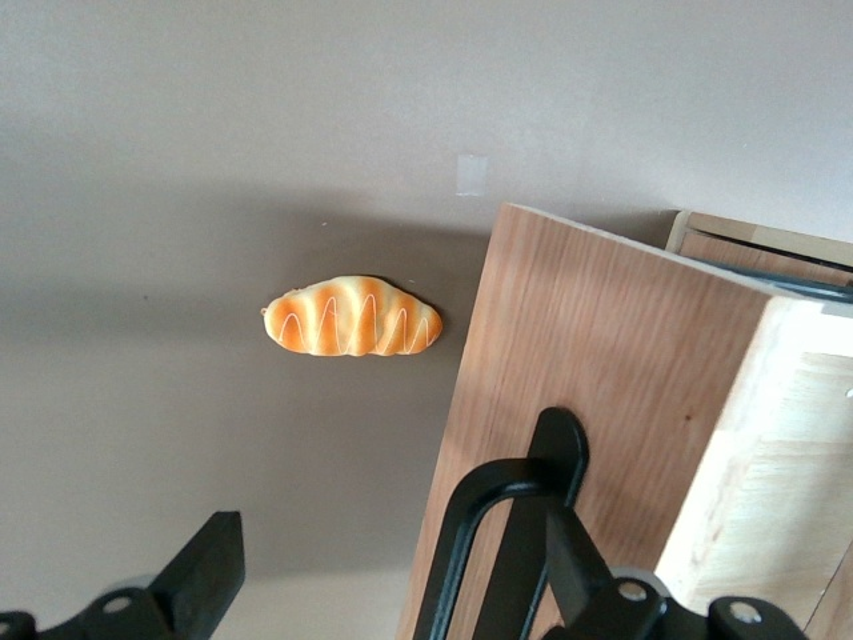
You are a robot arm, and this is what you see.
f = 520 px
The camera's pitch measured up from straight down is 25 degrees.
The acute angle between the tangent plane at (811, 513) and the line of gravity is 90 degrees.
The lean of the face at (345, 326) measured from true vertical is 87 degrees.
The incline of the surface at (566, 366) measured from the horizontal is 87 degrees.
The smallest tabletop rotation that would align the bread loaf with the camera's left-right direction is 8 degrees.
